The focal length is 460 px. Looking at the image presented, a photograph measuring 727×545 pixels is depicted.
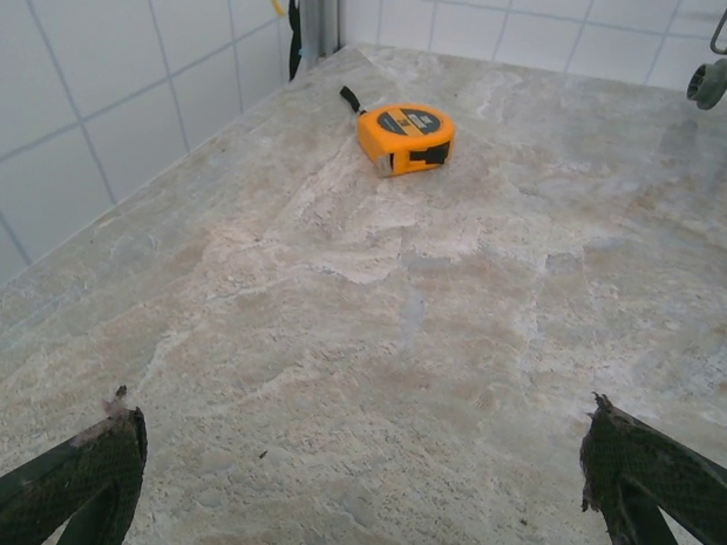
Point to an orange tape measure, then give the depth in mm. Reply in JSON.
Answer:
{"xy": [405, 136], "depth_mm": 281}

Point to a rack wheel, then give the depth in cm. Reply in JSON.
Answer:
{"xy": [712, 81], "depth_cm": 34.1}

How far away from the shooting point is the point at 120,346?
0.604ft

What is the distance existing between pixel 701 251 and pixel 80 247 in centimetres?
31.9

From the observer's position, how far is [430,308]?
0.204 meters

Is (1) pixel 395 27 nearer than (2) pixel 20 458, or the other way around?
(2) pixel 20 458

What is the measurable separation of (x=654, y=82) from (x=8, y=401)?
0.553 metres

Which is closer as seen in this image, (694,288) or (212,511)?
(212,511)

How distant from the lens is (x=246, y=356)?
18.2 cm

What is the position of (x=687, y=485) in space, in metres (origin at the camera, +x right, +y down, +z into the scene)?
(0.048, 0.032, 0.068)

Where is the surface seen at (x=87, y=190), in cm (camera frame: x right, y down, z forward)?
(-18.4, -5.5, 30.2)

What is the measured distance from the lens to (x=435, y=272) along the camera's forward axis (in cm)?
22.1

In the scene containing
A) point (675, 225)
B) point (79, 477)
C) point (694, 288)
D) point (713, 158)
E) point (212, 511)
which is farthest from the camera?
point (713, 158)

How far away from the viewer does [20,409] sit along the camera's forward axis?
162 millimetres

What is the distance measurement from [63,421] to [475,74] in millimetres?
410

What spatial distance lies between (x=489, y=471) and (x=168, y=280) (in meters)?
0.159

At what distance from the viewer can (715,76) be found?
0.340 metres

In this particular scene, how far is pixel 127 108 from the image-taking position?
314 mm

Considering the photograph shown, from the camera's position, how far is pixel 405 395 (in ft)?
0.560
